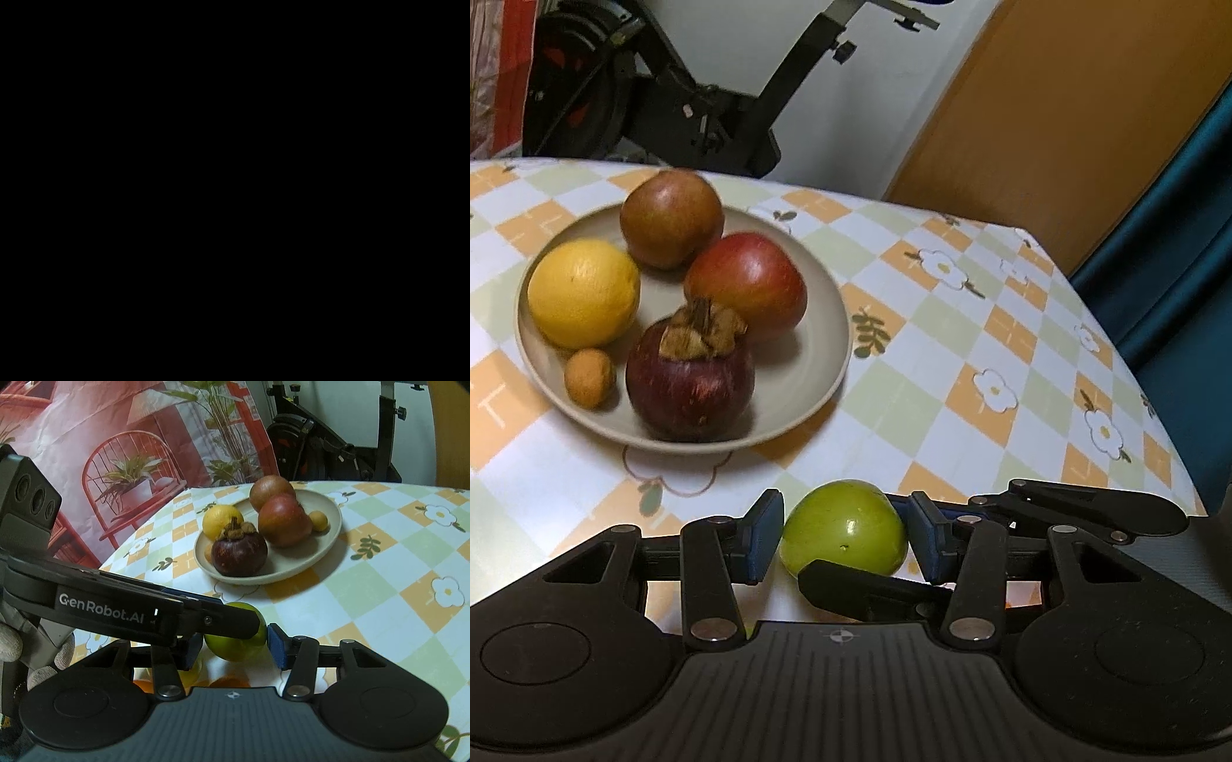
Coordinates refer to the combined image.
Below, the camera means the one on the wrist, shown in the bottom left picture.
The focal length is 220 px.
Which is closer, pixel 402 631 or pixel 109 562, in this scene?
pixel 402 631

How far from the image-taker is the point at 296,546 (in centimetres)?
25.0

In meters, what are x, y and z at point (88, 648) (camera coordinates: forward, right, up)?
(0.266, -0.220, -0.112)

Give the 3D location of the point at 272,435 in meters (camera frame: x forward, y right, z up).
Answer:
(1.039, 0.217, 0.787)

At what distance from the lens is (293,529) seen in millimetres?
221

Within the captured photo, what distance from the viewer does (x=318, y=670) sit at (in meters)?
0.145

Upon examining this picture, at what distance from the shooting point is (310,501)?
0.288 metres

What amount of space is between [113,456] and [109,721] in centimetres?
94.2

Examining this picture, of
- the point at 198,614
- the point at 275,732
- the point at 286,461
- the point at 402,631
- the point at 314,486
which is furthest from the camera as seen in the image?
the point at 286,461

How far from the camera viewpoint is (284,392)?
0.779 metres

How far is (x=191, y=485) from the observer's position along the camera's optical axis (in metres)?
0.923

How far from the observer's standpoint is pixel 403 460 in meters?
0.724

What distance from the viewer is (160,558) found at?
362mm

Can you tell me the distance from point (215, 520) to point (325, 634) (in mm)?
184

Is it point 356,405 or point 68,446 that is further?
point 356,405

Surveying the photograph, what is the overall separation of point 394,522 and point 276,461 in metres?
1.092

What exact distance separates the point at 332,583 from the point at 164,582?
224 millimetres
